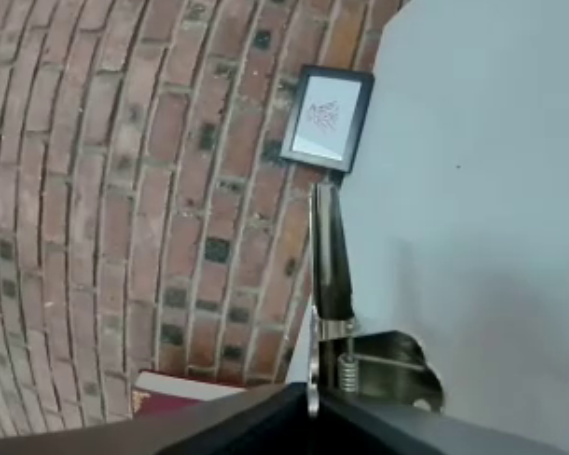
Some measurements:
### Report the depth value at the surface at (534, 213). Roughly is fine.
0.11m.

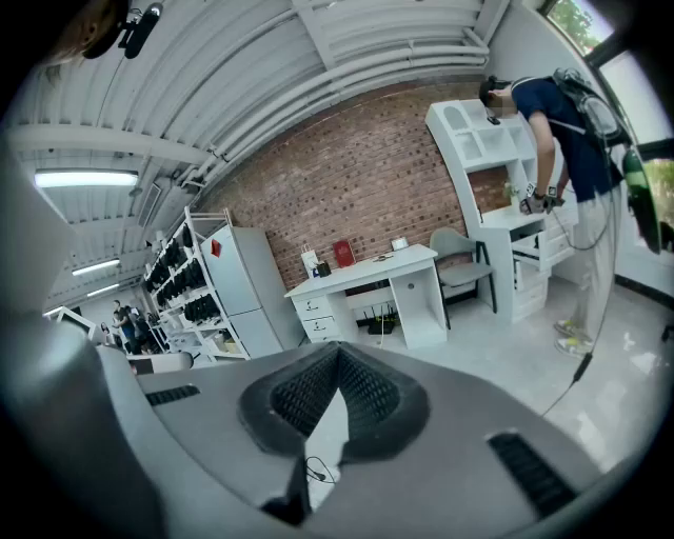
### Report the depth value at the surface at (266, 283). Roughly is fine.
1.58m.

